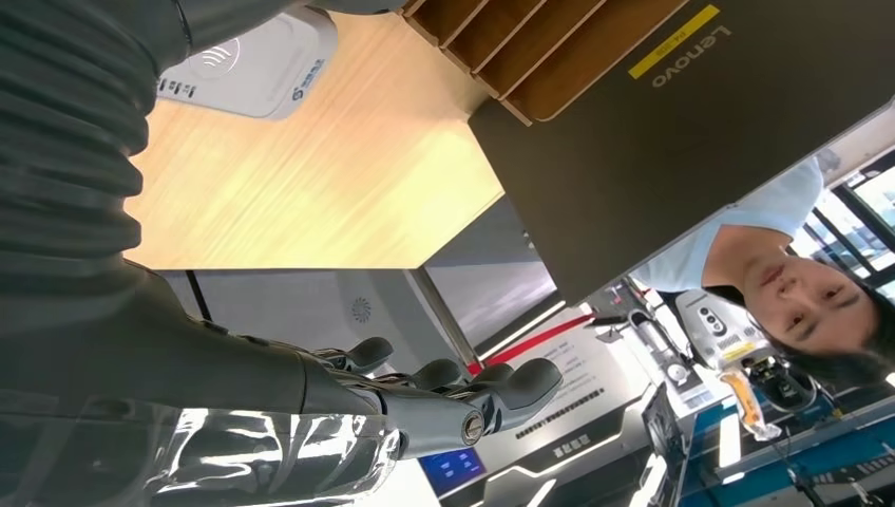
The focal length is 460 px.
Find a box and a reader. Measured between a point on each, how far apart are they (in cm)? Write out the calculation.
Box: pixel (529, 43), depth ≈ 26.0 cm
Reader: pixel (259, 62), depth ≈ 27.6 cm
Gap in the image plane ≈ 16.2 cm
Depth gap = 27.6 − 26.0 = 1.6 cm
Distance = √(gap in the image plane² + depth gap²) = √(16.2² + 1.6²) = 16.3 cm
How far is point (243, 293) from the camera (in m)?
2.032
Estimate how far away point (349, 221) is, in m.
0.548
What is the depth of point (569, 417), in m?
5.286
